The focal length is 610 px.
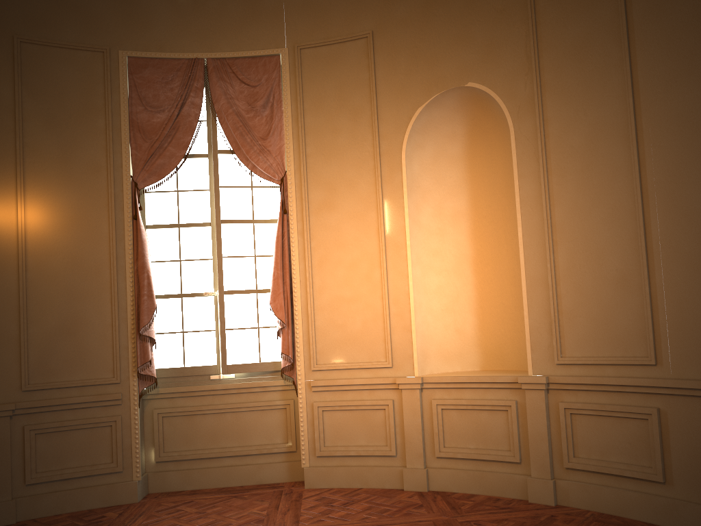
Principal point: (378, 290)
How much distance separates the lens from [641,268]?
3.79 meters

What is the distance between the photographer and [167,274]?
534 centimetres

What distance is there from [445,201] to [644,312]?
199 cm

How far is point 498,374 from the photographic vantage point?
4.59 metres

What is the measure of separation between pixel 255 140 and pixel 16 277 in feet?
7.21

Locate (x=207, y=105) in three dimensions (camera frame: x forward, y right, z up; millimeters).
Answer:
(5450, -1533, 1668)

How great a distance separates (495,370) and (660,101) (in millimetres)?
2352

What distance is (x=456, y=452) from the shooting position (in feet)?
15.3

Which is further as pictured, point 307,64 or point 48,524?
point 307,64

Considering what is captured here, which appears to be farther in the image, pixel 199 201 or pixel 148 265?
pixel 199 201

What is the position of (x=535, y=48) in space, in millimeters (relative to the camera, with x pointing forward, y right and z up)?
(4348, 1125, 1738)

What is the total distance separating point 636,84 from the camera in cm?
380

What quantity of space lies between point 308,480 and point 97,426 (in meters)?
1.75

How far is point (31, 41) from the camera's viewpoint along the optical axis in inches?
192

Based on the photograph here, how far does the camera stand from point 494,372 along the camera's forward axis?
189 inches

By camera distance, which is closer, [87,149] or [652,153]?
[652,153]

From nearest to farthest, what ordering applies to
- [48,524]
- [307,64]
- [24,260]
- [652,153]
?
[652,153] < [48,524] < [24,260] < [307,64]

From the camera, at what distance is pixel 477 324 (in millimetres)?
5097

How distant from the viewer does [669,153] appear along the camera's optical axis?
363 centimetres

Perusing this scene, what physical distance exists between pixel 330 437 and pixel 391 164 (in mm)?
2315

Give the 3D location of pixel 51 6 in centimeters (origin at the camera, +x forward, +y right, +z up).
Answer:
(498, -269, 233)

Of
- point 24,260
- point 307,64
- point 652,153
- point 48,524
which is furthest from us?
point 307,64

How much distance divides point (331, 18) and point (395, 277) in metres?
2.31
